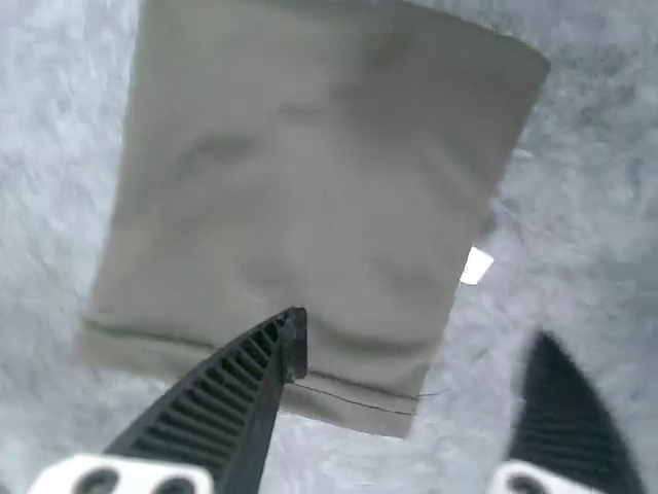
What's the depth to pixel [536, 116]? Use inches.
7.5 inches.
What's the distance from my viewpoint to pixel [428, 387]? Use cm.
23.1 centimetres.
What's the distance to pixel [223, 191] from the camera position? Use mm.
209 millimetres.
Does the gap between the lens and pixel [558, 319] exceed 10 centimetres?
Yes.
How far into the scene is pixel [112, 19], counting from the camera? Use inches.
7.5 inches.
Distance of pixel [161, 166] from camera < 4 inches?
No.
